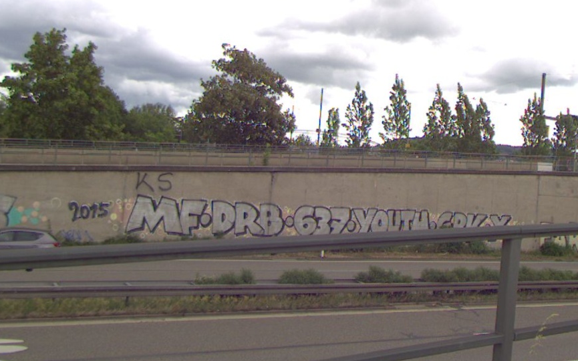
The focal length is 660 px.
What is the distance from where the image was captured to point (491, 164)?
45.1m

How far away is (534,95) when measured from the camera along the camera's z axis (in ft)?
208

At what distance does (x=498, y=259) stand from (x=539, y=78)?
39.7m

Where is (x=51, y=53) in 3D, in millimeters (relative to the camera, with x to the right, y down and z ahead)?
(-14661, -7620, 41764)

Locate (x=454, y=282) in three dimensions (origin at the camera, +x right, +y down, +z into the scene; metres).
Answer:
(6.32, 3.74, 24.80)

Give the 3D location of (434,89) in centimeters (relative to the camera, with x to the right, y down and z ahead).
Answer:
(1315, -785, 5813)

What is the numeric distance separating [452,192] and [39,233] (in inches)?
1057

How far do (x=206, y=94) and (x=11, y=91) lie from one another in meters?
12.0

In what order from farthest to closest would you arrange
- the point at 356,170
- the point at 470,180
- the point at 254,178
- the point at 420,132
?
the point at 420,132, the point at 470,180, the point at 356,170, the point at 254,178

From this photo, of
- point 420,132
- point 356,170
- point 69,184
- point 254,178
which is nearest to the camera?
point 69,184

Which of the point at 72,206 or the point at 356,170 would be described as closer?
the point at 72,206

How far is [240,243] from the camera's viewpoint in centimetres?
3619

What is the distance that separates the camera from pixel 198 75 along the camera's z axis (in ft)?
157

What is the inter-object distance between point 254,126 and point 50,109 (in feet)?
43.9

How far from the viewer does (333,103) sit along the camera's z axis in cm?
5232

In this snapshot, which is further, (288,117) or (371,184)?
(288,117)

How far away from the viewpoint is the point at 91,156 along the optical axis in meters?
39.1

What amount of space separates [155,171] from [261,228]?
270 inches

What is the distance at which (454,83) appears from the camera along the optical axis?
222 ft

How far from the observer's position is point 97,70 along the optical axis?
43771 millimetres

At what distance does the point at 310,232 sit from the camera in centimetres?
3868

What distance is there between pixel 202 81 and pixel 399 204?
16841 mm
